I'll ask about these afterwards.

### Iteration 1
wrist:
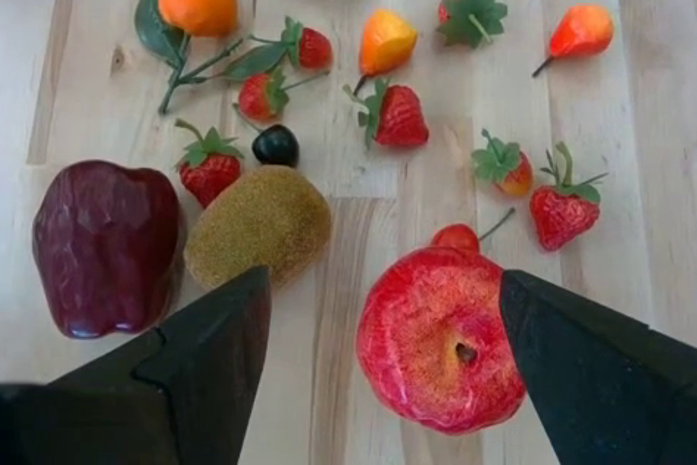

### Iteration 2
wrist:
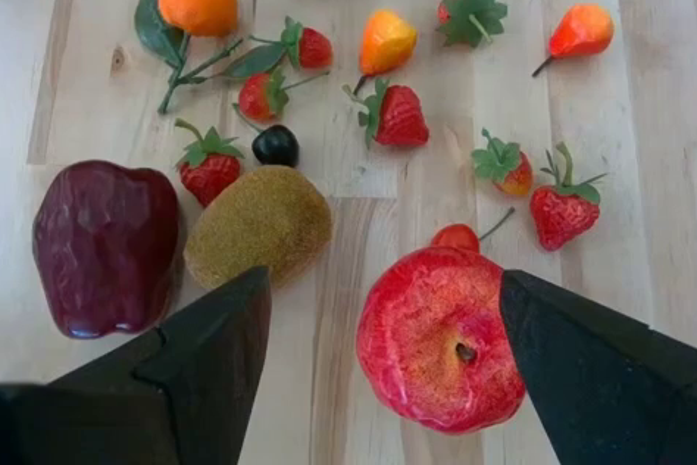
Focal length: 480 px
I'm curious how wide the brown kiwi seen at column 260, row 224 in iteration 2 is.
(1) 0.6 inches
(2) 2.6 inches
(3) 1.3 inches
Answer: (2)
